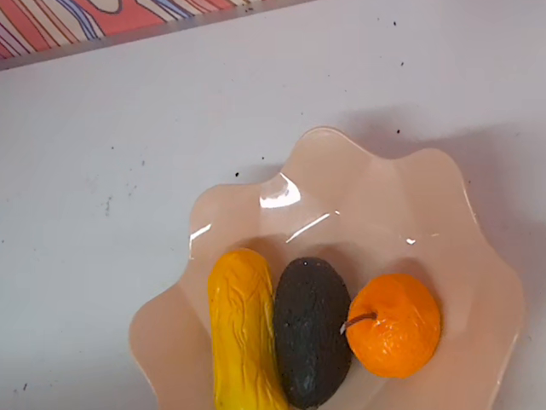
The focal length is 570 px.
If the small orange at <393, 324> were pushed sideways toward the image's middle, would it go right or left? Left.
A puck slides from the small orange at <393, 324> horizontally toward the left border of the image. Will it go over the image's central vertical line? Yes.
